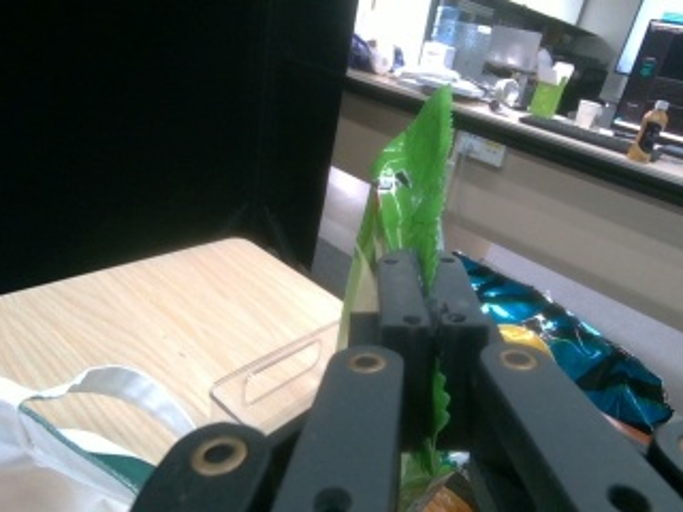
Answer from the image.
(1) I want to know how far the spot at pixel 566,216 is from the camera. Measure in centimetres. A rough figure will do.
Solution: 139cm.
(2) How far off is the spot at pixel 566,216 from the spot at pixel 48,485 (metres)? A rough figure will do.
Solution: 1.43m.
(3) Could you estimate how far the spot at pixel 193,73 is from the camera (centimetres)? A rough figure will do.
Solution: 130cm.
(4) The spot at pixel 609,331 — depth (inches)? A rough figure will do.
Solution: 70in.
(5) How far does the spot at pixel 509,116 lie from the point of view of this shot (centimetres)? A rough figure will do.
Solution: 153cm.
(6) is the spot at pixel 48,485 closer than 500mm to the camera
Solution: Yes.
